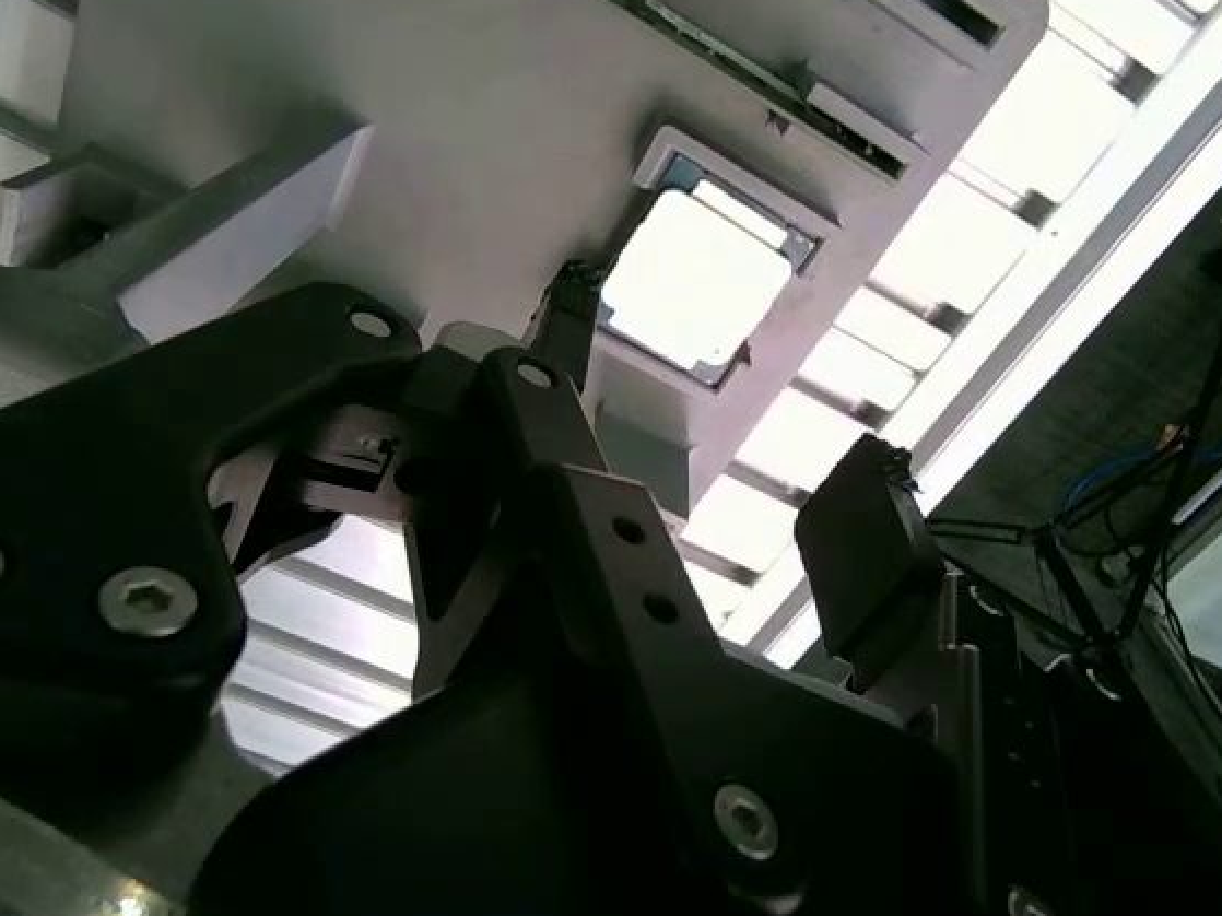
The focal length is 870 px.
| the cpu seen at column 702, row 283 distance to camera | 241 millimetres |
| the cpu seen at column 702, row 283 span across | 43 millimetres |
